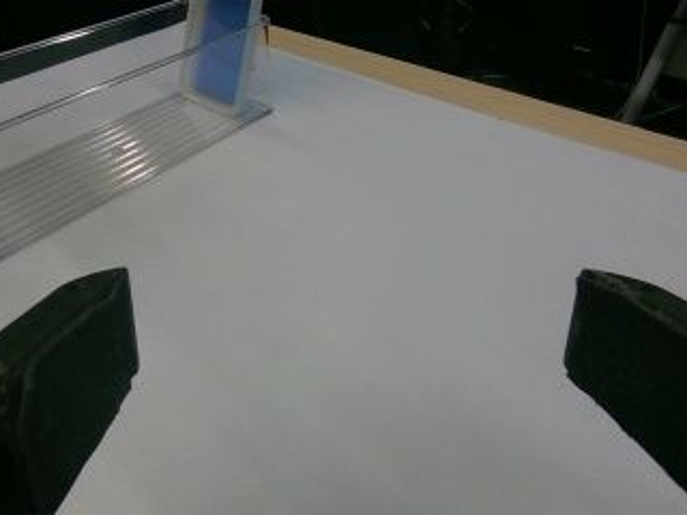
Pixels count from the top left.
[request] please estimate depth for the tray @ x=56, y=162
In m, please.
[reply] That's 0.325 m.
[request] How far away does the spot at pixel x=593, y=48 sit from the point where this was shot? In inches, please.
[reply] About 62.0 in.
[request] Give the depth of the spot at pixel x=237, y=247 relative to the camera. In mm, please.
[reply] 269 mm.
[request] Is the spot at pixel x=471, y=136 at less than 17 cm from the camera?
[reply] No.
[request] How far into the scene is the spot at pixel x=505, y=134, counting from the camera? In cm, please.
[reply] Maybe 36.5 cm.
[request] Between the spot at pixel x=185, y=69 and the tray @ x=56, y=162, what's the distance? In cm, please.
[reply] Just about 13.0 cm.
